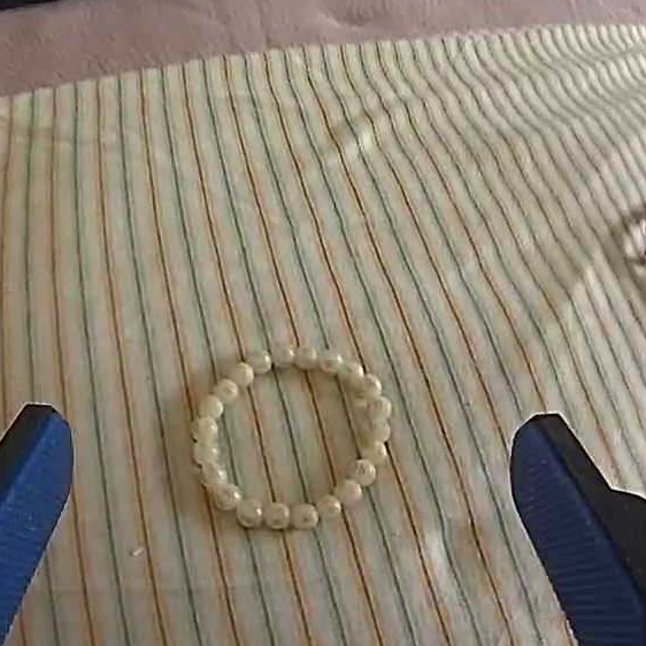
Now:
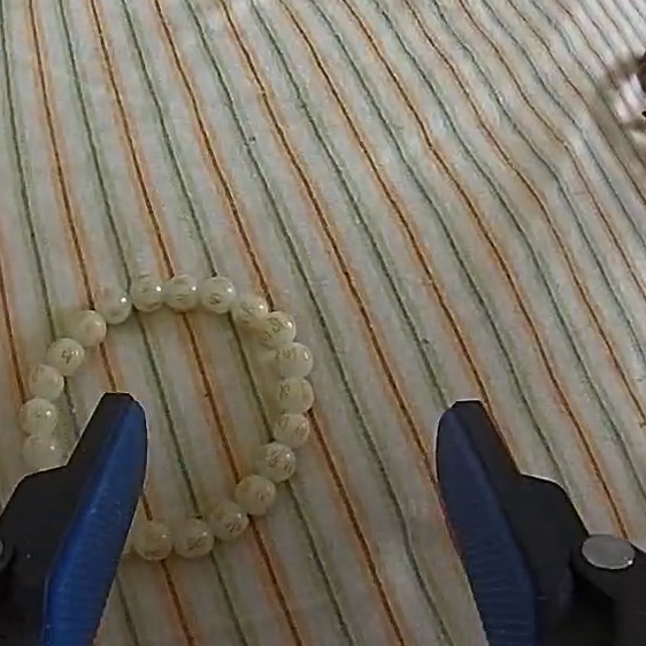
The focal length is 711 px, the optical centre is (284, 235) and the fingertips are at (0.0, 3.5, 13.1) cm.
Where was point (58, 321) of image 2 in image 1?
[219, 367]
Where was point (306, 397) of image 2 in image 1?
[385, 432]
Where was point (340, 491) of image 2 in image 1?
[403, 496]
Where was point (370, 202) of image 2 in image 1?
[437, 307]
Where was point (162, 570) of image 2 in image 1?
[281, 535]
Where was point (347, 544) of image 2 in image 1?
[405, 532]
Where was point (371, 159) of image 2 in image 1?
[439, 275]
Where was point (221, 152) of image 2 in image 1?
[335, 262]
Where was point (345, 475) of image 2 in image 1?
[407, 486]
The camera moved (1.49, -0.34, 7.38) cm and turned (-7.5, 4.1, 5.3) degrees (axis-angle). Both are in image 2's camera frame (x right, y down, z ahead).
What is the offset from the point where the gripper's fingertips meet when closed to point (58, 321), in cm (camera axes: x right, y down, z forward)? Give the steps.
In image 1: (219, 367)
Lens distortion: small
Corrected for the turn = (219, 367) rotated by (7.5, -4.1, -5.3) degrees = (177, 281)
Parallax in x = 177 - 58 = 119 px
Pixels from centre = 177 - 284 = -107 px
Depth = (focal length * move right - pixels from centre * move ahead) / parallax = (711 * 1.49 - (-107) * 7.38) / 119 = (1059.39 - (-789.66)) / 119 = 1849.05 / 119 = 15.5 cm
Right of the camera: about -5.2 cm
Down from the camera: about 2.0 cm
Offset = (right, down, depth) - fingertips = (-5.2, 2.0, 15.5) - (0.0, 3.5, 13.1) = (-5.2, -1.5, 2.4) cm
Would the fingertips close on that exact spot? no
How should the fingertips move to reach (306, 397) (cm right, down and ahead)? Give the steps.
In image 1: (385, 432)
Lens distortion: too large to triangulate
Depth by eye: about 14.1 cm
Right of the camera = (x - centre x) * depth / focal length = (306 - 284) * 14.1 / 711 = 0.4 cm
Down from the camera = (y - centre y) * depth / focal length = (397 - 235) * 14.1 / 711 = 3.2 cm
Offset = (right, down, depth) - fingertips = (0.4, 3.2, 14.1) - (0.0, 3.5, 13.1) = (0.4, -0.3, 1.0) cm
Would the fingertips close on that exact spot? maybe
